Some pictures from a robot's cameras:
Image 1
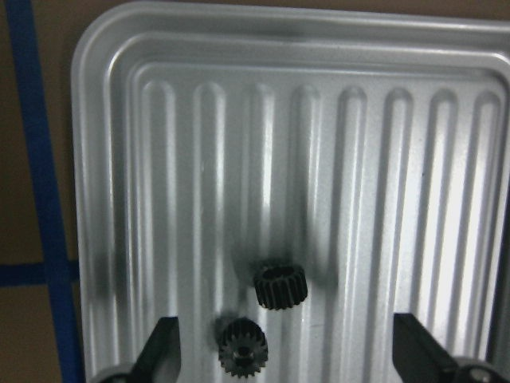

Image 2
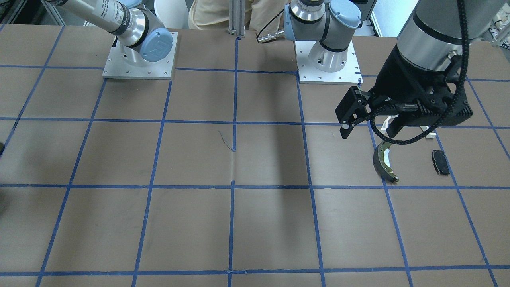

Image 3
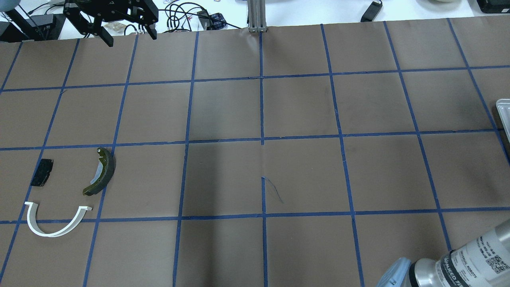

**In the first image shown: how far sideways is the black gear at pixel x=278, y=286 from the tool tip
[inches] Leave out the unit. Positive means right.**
-0.1

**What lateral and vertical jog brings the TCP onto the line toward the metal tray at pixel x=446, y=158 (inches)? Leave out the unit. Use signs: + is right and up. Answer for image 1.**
(3.0, 2.8)

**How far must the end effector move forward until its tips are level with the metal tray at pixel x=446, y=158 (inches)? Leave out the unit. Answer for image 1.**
0.7

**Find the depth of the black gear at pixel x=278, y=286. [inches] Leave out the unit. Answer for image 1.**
6.1

